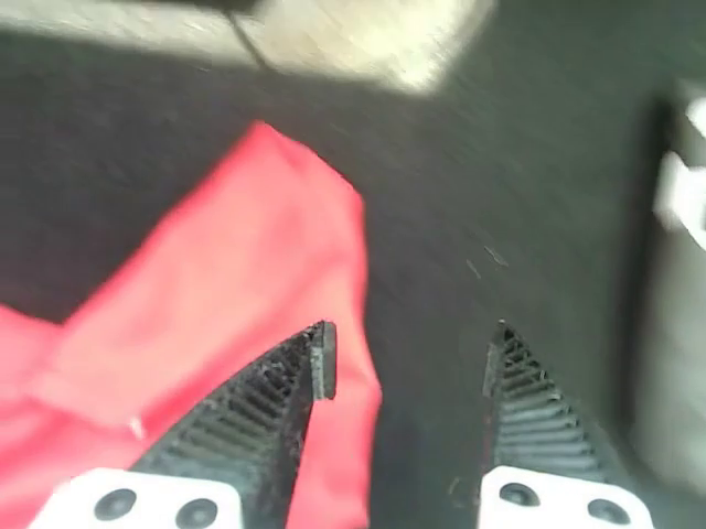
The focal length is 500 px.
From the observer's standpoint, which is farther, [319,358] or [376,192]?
[376,192]

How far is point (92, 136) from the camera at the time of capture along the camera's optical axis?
0.203 m

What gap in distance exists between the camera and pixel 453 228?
0.662 feet

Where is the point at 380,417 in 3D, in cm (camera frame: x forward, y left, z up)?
(21.2, -0.6, -6.5)

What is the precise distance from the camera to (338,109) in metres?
0.199

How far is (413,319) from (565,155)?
8.9 cm

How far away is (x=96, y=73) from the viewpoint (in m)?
0.201

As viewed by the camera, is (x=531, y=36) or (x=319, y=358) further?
(x=531, y=36)

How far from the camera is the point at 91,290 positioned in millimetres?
210

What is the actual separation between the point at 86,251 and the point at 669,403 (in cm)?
23.5

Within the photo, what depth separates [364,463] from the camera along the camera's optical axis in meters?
0.208

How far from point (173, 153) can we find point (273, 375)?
12.9 centimetres

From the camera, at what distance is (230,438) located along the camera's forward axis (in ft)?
0.296

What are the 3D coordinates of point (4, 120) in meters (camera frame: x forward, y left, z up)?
(0.204, 0.148, 0.059)

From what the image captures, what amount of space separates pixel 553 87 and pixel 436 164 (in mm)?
53

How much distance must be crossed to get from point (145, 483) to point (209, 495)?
11 mm

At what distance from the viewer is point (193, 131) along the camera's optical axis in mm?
202

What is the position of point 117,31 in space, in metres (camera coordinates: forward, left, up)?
(0.199, 0.099, 0.093)

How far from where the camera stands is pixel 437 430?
0.211 m

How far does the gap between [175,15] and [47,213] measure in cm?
9.6
